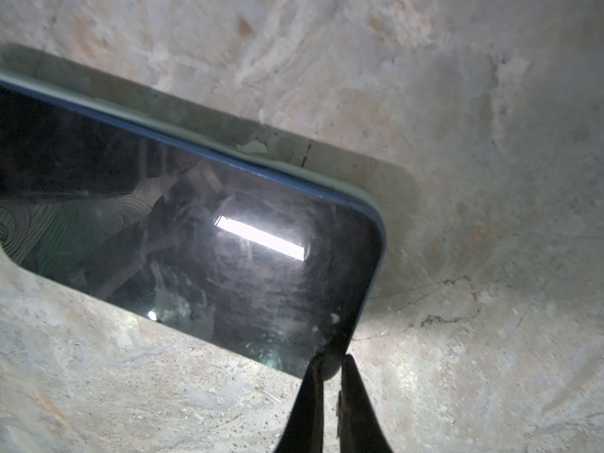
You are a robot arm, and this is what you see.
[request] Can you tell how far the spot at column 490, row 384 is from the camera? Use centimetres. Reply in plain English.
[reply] From the viewpoint of this photo, the spot at column 490, row 384 is 10.3cm away.
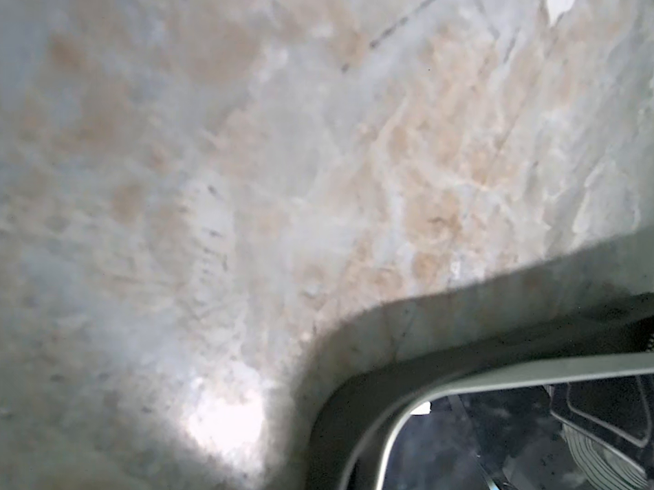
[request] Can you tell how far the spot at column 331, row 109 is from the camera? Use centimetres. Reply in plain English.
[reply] From the viewpoint of this photo, the spot at column 331, row 109 is 7.4cm away.
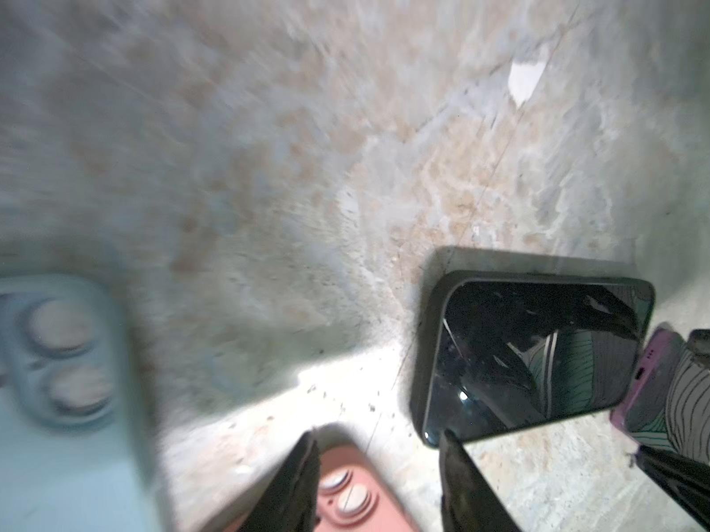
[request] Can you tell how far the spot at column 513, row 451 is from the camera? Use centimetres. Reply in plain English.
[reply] From the viewpoint of this photo, the spot at column 513, row 451 is 16.0cm away.
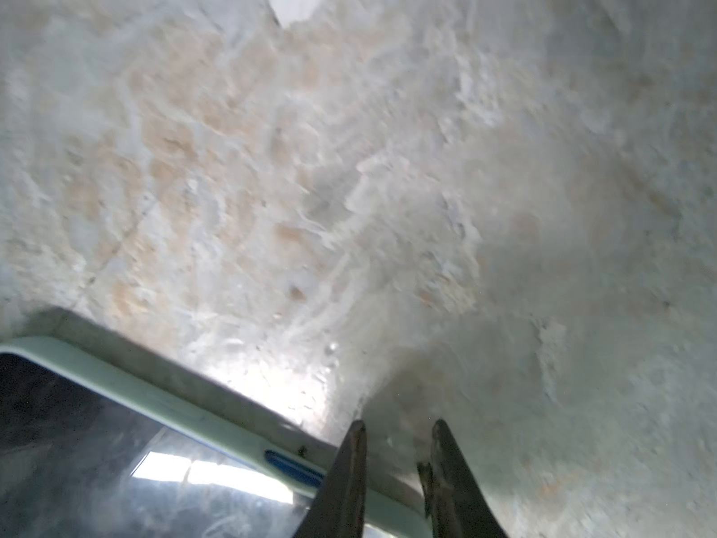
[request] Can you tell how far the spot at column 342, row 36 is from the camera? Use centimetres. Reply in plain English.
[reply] From the viewpoint of this photo, the spot at column 342, row 36 is 8.4cm away.
